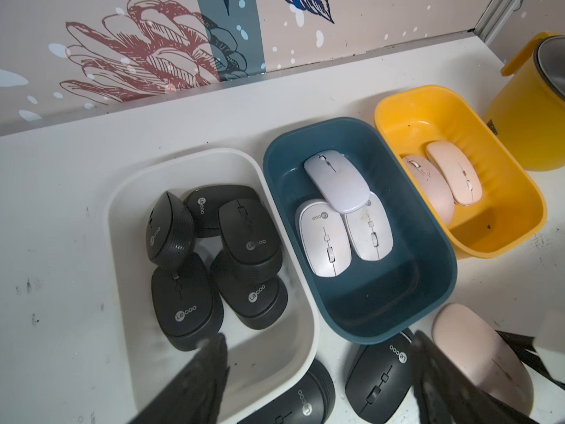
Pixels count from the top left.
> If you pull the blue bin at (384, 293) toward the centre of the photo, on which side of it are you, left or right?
Left
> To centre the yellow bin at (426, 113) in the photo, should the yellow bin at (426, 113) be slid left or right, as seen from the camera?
Left
